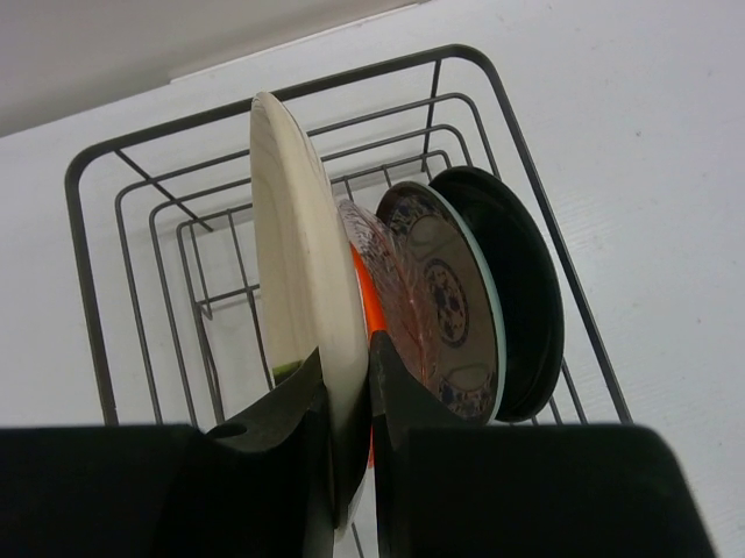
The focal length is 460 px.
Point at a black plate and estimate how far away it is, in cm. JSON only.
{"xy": [505, 231], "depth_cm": 21.7}
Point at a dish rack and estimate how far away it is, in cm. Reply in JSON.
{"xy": [164, 229], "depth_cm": 36.4}
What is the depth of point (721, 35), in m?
0.382
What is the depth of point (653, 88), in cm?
37.5
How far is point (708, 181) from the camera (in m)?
0.360
